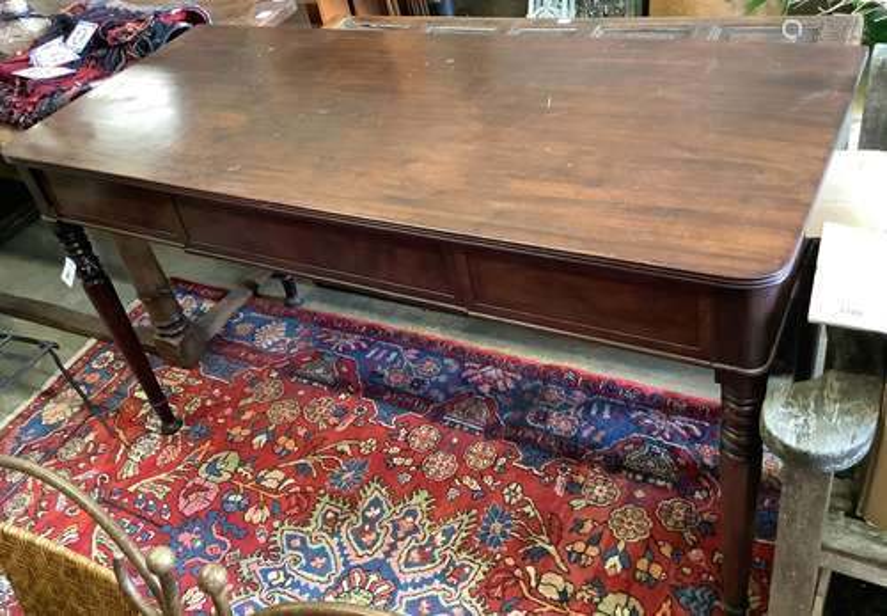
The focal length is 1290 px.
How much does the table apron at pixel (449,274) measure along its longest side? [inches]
52.0 inches.
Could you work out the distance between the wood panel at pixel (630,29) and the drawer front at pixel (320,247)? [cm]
100.1 centimeters.
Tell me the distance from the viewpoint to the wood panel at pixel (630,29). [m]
2.981 meters.
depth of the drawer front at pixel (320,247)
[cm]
245.2 centimeters.
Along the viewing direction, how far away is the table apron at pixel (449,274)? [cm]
232.3 centimeters.
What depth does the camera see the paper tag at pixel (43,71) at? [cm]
340.8 centimeters.
